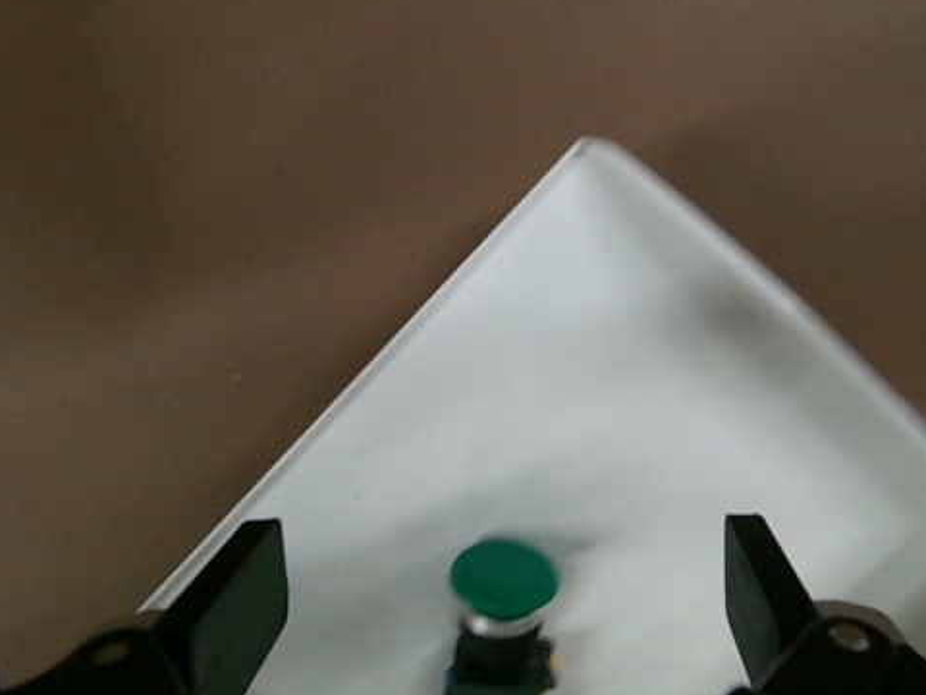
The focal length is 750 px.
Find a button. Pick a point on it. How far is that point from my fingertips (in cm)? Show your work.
Where the fingertips would meet: pixel (505, 528), depth ≈ 16.4 cm
Button: pixel (504, 599), depth ≈ 29.5 cm
Ahead = object depth - fingertip depth = 29.5 - 16.4 = 13.1 cm
Right of the fingertips ≈ -0.9 cm
Down from the fingertips ≈ 7.7 cm
Total distance = sqrt(ahead^2 + right^2 + down^2) = sqrt(13.1^2 + (-0.9)^2 + 7.7^2) = 15.2 cm
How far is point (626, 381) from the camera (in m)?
0.310
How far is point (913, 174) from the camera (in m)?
0.353
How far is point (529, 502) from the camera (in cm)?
31.1
